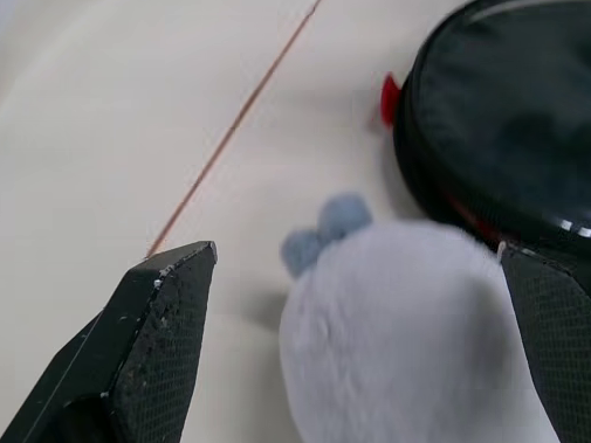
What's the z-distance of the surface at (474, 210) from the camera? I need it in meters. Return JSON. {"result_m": 0.175}
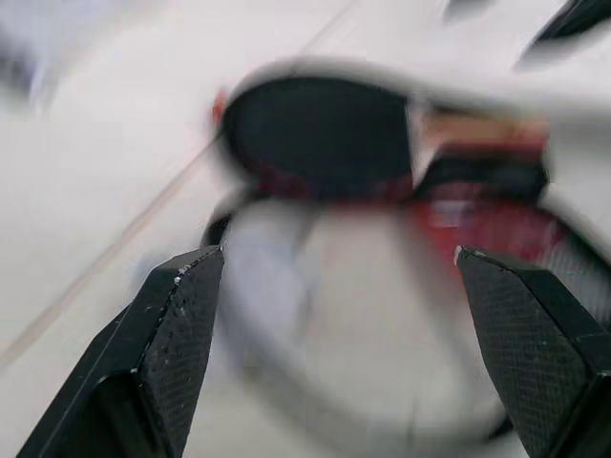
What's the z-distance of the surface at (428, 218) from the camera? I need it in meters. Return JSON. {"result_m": 0.272}
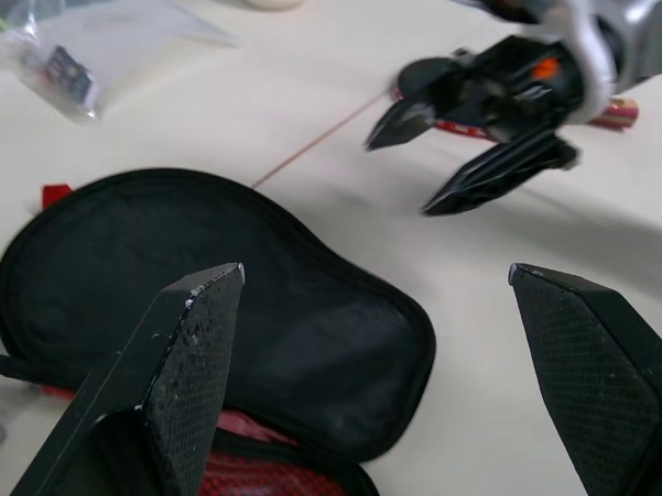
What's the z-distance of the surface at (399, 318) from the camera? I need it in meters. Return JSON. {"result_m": 0.269}
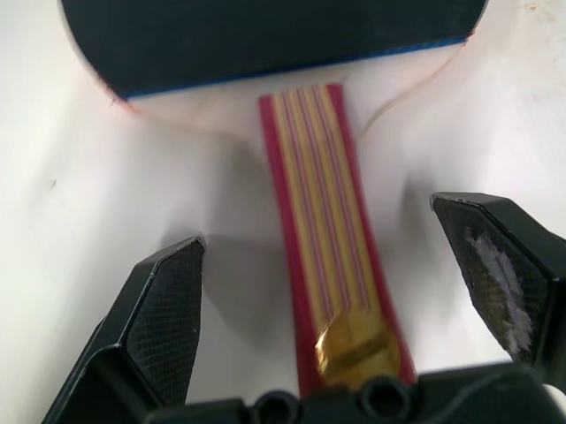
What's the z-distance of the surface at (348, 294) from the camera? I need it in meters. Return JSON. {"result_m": 0.085}
